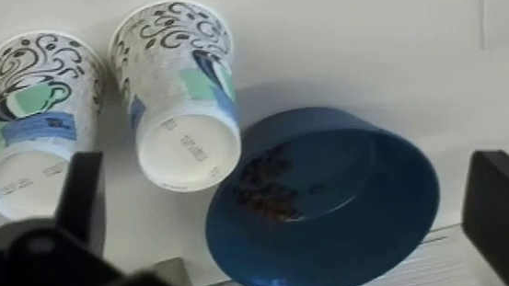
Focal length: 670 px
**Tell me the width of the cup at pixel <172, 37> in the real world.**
6.7 cm.

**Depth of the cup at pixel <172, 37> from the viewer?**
42.6 cm.

